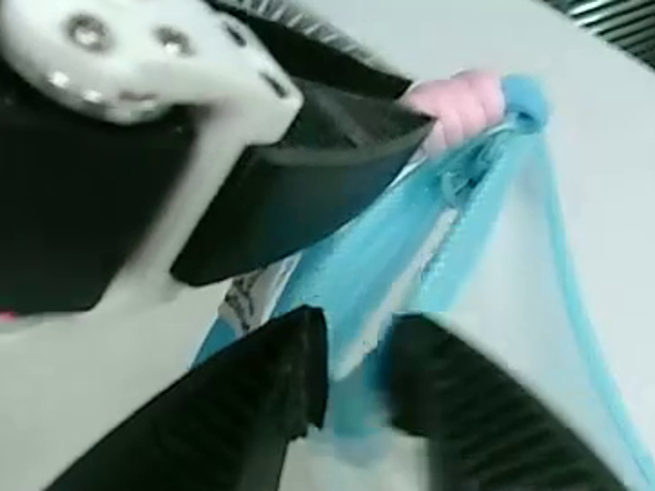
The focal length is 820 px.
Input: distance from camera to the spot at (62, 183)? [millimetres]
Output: Somewhere near 117 millimetres.
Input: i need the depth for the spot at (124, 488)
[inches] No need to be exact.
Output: Approximately 4 inches.
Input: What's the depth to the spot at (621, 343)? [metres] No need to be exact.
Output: 0.38 metres from the camera.
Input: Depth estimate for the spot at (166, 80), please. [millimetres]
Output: The camera is 113 millimetres from the spot at (166, 80).
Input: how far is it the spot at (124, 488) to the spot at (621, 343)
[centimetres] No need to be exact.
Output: Just about 33 centimetres.
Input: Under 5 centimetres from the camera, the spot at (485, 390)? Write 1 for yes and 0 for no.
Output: 0
